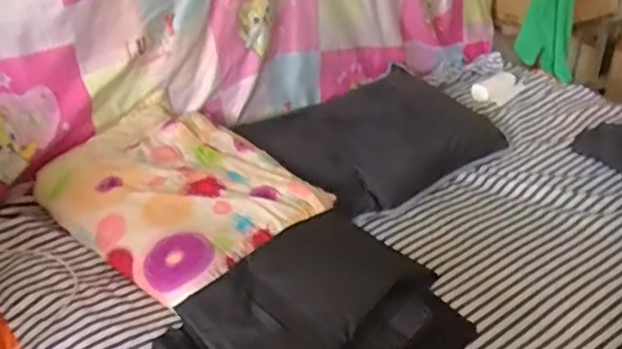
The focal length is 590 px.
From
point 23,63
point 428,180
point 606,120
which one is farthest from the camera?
point 606,120

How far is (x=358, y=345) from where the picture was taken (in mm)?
601

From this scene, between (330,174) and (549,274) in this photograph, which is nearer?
(549,274)

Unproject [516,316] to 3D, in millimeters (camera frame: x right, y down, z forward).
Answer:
(346, 239, 998)

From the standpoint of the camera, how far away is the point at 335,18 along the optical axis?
144.8 centimetres

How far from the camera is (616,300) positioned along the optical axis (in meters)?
1.02

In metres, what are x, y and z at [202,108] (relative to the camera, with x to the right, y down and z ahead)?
(-0.241, -0.147, 1.313)

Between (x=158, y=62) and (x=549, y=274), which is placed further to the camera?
(x=158, y=62)

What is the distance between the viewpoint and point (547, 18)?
164.6cm

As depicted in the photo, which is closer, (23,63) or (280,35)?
(23,63)

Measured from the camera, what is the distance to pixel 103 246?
1.03m

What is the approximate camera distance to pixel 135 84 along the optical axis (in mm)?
1206

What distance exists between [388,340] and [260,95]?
2.921 ft

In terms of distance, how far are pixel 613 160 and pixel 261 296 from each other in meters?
0.98

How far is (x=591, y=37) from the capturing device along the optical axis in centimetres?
234.4

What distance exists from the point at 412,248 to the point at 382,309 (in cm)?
54.9

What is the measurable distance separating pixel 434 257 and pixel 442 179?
248mm

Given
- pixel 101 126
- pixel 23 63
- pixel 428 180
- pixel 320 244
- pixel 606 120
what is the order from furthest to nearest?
pixel 606 120
pixel 428 180
pixel 101 126
pixel 23 63
pixel 320 244

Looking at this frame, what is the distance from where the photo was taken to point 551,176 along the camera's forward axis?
132.1 cm

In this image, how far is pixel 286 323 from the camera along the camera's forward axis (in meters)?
0.63

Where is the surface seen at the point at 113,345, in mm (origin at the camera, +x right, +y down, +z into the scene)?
(-297, 257, 895)

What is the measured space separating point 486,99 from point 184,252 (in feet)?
3.24

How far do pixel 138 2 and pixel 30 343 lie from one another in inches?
25.88
